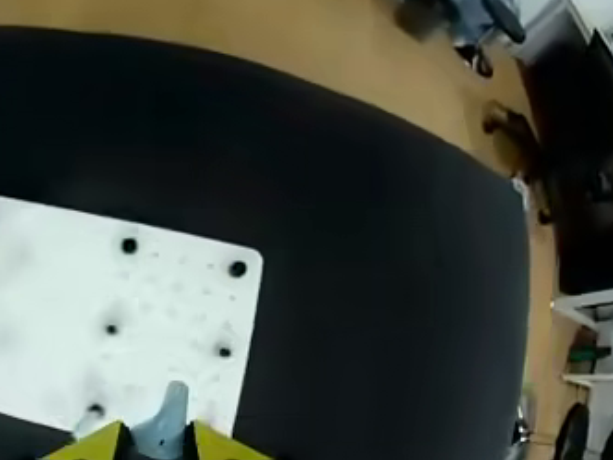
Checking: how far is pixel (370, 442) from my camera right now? Around 30.8 cm.
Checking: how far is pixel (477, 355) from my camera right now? Around 38.7 cm.
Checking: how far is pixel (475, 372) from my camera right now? Around 38.1 cm.
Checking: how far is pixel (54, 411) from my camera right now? Around 20.6 cm.
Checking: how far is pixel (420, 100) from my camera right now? Around 159.5 cm.
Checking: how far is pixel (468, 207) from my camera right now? Around 43.1 cm.
